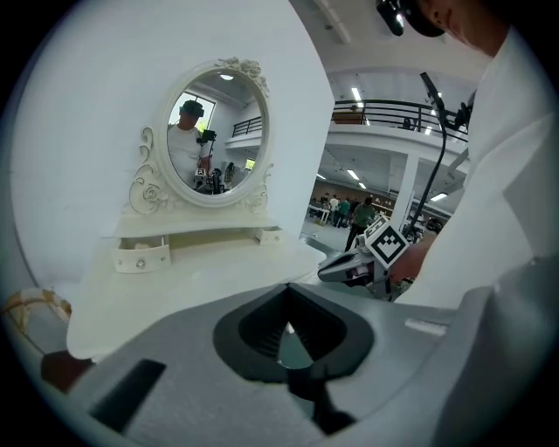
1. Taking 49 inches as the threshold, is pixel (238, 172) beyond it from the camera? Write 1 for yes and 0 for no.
0
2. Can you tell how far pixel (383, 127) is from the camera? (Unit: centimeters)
202.3 centimeters.
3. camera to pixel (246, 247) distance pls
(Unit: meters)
0.589 meters.
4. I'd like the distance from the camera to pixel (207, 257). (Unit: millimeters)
434 millimeters.
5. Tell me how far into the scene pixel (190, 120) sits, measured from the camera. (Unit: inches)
15.0 inches.
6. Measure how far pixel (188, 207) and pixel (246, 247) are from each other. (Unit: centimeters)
31.0 centimeters.
